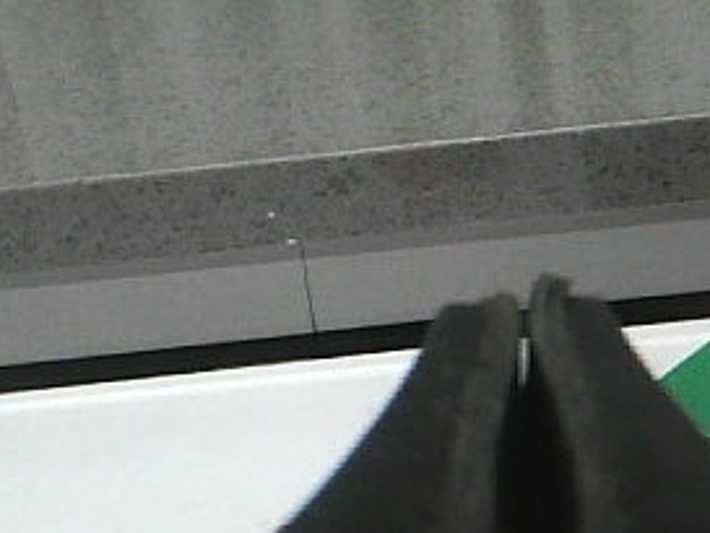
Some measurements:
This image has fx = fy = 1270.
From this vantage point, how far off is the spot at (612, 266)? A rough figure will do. 553 millimeters
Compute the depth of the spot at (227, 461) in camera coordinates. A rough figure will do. 518 millimeters
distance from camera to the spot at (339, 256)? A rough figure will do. 567 millimeters
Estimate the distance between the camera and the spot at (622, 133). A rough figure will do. 514 millimeters
